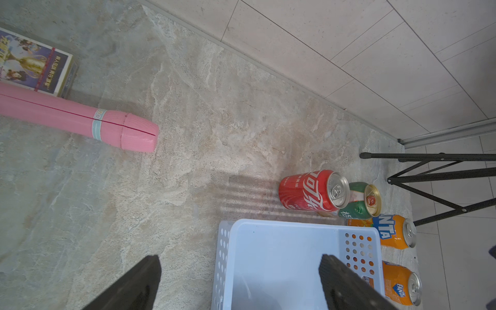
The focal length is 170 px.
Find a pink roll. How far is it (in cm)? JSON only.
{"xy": [124, 130], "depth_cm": 20.8}
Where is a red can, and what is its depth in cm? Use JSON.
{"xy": [317, 191], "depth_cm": 26.3}
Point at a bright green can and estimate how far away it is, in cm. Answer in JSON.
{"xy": [362, 208], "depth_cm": 29.3}
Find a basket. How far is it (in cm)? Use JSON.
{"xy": [269, 253], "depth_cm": 31.4}
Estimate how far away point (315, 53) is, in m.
0.37
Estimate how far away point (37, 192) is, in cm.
19.6
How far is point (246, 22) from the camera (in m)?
0.33
